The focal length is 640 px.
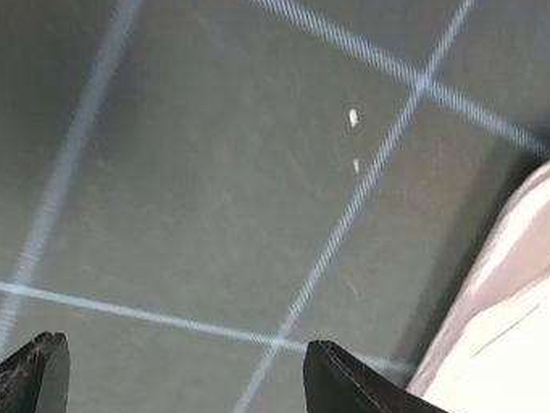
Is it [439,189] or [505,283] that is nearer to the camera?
[439,189]

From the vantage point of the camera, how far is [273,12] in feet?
0.626

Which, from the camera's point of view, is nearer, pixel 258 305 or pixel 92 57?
pixel 92 57

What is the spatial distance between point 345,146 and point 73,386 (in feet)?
0.413

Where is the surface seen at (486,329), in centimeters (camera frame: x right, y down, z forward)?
(9.1, 5.4, 28.4)

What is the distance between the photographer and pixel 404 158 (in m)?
0.237

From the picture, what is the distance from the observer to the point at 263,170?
0.211 metres

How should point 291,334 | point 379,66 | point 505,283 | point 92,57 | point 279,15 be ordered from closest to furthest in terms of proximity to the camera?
point 92,57, point 279,15, point 379,66, point 291,334, point 505,283

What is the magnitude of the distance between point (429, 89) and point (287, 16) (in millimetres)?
63

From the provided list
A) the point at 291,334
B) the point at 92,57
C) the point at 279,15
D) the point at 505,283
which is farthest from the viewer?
the point at 505,283

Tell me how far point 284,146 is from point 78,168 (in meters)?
0.068

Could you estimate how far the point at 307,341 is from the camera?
25.4cm

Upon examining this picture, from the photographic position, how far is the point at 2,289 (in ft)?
0.605

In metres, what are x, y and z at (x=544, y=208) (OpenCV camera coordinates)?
(0.108, 0.002, 0.271)

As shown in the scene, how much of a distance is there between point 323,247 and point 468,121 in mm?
70

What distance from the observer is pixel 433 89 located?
0.230 meters

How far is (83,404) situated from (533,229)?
0.631 feet

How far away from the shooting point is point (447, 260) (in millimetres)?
271

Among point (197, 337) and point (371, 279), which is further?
point (371, 279)

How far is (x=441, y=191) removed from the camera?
25.2 centimetres

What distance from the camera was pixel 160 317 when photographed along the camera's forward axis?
0.216 meters

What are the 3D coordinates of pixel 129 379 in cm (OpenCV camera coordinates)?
(-5.3, 6.3, 22.1)

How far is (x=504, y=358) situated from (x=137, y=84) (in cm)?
21.0
